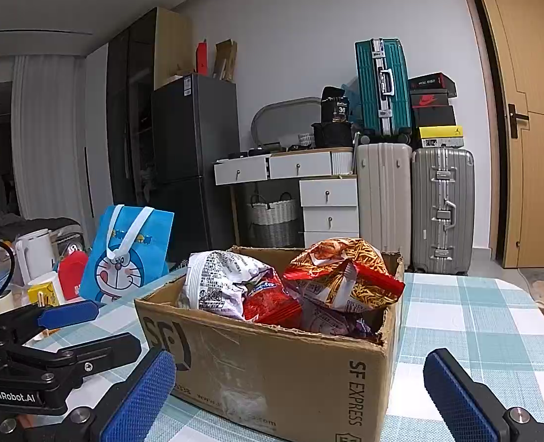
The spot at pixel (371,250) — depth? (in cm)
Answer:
Maybe 19.5 cm.
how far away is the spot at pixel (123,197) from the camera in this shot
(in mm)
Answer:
Roughly 2756 mm.
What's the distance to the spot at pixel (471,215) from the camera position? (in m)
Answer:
Its depth is about 1.363 m.
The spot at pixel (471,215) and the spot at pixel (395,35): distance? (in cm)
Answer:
Straight line: 138.3 cm.
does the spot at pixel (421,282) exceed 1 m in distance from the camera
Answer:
no
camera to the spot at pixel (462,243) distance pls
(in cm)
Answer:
Close to 140.2 cm.
